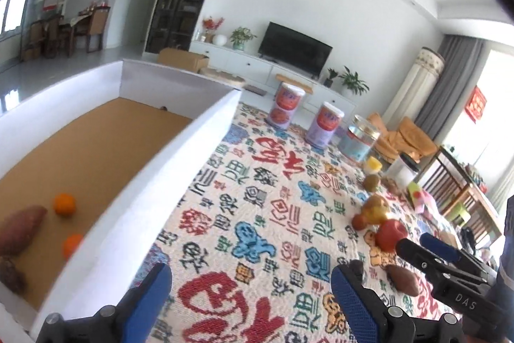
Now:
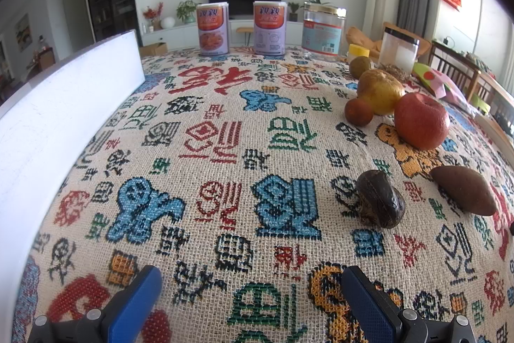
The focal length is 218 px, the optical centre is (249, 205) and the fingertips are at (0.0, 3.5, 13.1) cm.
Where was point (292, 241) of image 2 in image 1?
[319, 280]
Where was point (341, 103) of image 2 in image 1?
[351, 210]
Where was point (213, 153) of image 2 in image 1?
[287, 224]
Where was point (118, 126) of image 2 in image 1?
[220, 171]
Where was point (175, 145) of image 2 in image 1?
[266, 209]
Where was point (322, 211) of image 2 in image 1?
[331, 271]
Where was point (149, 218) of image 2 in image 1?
[258, 251]
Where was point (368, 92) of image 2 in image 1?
[369, 210]
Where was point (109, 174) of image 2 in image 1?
[225, 211]
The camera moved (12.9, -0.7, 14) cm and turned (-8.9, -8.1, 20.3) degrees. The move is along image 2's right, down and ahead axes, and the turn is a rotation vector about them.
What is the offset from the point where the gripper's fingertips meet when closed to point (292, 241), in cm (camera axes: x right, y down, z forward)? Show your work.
Match in image 1: (319, 280)
Lens distortion: too large to triangulate
Estimated depth ≈ 12.6 cm
Right of the camera = (x − centre x) × depth / focal length = (292 − 249) × 12.6 / 218 = 2.5 cm
Down from the camera = (y − centre y) × depth / focal length = (241 − 205) × 12.6 / 218 = 2.1 cm
From the fingertips = (right, down, depth) − fingertips = (2.5, 2.1, 12.6) − (0.0, 3.5, 13.1) = (2.5, -1.4, -0.5) cm
Between the fingers? maybe
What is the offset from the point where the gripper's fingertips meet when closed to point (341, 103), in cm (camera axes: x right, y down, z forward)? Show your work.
Match in image 1: (351, 210)
Lens distortion: significant, but it mostly cancels in the depth
With the camera's turn undone = (351, 210) rotated by (8.9, 8.1, -20.3) degrees = (382, 130)
Disparity in x = 382 − 341 = 41 px
Pixels from centre = 382 − 249 = 133 px
Depth = (focal length × move right − pixels from centre × move ahead) / disparity = (218 × 12.9 − 133 × 14) / 41 = (2812.2 − 1862) / 41 = 950.2 / 41 = 23.2 cm
Right of the camera ≈ 11.3 cm
Down from the camera ≈ -12.7 cm
From the fingertips = (right, down, depth) − fingertips = (11.3, -12.7, 23.2) − (0.0, 3.5, 13.1) = (11.3, -16.2, 10.1) cm
Between the fingers? no
